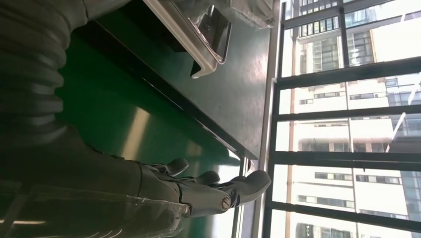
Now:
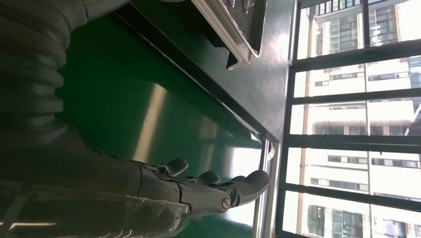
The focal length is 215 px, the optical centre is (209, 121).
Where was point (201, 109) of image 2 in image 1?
[167, 122]
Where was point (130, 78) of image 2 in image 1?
[75, 84]
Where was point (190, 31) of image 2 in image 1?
[149, 36]
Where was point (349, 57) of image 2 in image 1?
[331, 76]
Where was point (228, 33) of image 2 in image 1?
[187, 37]
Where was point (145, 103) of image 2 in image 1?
[94, 113]
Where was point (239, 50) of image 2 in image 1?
[201, 56]
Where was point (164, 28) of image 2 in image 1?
[115, 29]
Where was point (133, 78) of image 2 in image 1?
[79, 84]
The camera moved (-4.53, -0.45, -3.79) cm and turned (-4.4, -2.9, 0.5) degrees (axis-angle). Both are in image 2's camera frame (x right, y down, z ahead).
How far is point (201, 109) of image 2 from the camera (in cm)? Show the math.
Same point in image 1: (167, 122)
Lens distortion: small
With the camera's turn undone = (167, 122) rotated by (4.4, 2.9, -0.5) degrees = (178, 106)
Shift in x = 178 - 201 = -23 px
Pixels from centre = 178 - 209 = -31 px
Depth = (focal length · move right - pixels from centre · move ahead) / shift = (215 · (-4.53) - (-31) · (-3.79)) / (-23) = (-973.95 - 117.49) / (-23) = -1091.44 / (-23) = 47.5 cm
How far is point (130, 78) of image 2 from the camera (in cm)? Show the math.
Same point in image 1: (75, 84)
Lens distortion: small
With the camera's turn undone = (75, 84) rotated by (4.4, 2.9, -0.5) degrees = (87, 69)
Shift in x = 87 - 130 = -43 px
Pixels from centre = 87 - 209 = -122 px
Depth = (focal length · move right - pixels from centre · move ahead) / shift = (215 · (-4.53) - (-122) · (-3.79)) / (-43) = (-973.95 - 462.38) / (-43) = -1436.33 / (-43) = 33.4 cm
